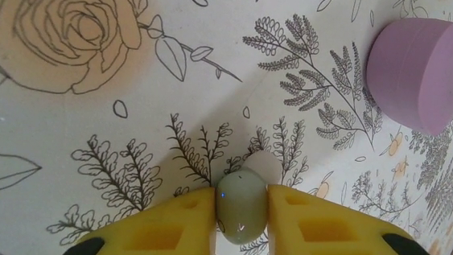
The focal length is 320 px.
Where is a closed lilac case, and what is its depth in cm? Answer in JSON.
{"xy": [418, 74], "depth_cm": 11.1}
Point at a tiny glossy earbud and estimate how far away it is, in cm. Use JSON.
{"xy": [240, 209], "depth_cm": 8.6}
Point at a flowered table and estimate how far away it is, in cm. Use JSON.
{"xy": [74, 113], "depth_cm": 6.2}
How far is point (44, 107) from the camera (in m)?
0.058
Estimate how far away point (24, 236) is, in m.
0.062
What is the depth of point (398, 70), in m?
0.116
